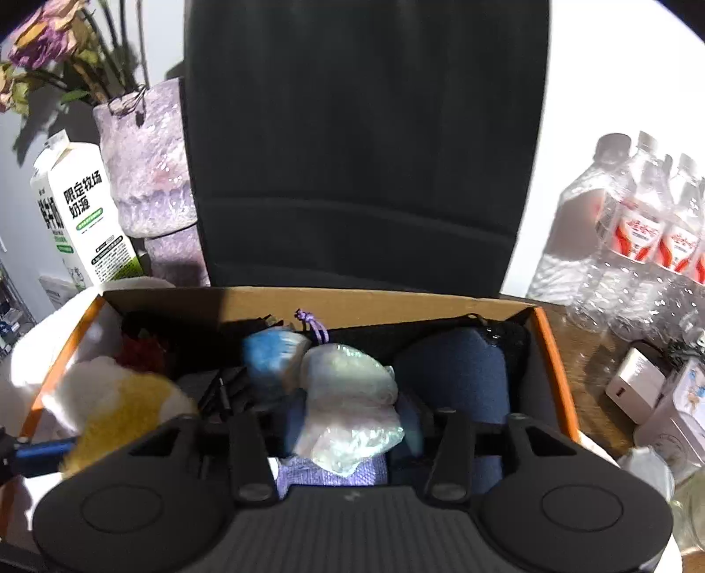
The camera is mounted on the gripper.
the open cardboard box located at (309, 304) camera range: 19.1 cm.
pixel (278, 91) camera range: 17.3 cm.
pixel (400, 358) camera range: 17.8 cm.
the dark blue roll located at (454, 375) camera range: 15.3 cm.
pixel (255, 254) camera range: 26.1 cm.
